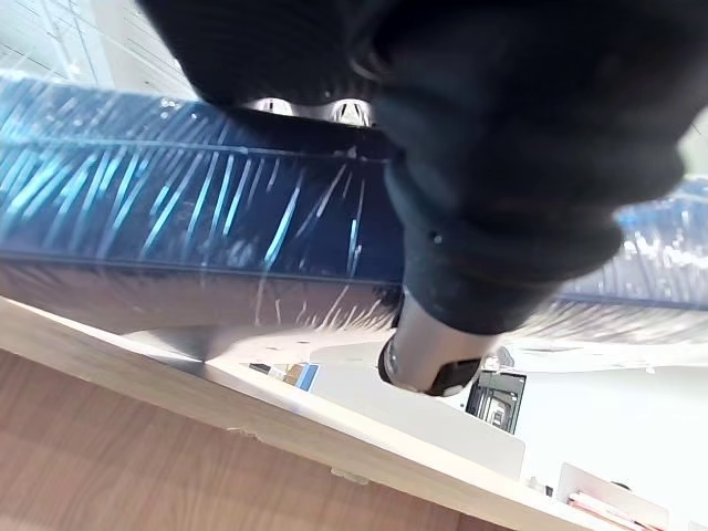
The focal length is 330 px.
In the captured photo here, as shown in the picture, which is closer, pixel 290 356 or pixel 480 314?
pixel 480 314

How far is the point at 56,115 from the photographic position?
63 mm

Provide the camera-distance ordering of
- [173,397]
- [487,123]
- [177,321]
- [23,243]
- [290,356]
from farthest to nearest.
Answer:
[173,397] > [290,356] > [177,321] > [23,243] > [487,123]

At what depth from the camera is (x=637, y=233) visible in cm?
8.9

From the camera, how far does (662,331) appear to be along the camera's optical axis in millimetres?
95

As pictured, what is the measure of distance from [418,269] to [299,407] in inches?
5.04

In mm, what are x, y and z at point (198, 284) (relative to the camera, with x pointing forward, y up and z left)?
(76, -2, 37)

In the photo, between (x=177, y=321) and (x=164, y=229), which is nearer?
(x=164, y=229)

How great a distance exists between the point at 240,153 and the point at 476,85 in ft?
0.163

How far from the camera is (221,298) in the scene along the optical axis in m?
0.081

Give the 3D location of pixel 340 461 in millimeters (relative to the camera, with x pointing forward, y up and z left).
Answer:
(184, -102, 13)

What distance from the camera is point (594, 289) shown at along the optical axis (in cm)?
9.1

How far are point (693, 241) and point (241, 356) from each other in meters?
0.151

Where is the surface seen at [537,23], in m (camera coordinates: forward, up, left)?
(0.030, 0.022, -0.015)

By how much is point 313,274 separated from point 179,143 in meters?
0.038

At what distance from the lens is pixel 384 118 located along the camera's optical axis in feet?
0.164

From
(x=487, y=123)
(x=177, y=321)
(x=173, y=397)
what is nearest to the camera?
(x=487, y=123)

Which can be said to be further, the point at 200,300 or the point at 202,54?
the point at 200,300

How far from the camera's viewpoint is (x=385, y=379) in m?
0.098

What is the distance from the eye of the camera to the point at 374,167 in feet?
0.234

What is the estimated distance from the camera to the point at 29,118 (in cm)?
6.1

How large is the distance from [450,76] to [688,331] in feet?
0.354

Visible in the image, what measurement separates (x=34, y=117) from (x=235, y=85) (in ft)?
0.123
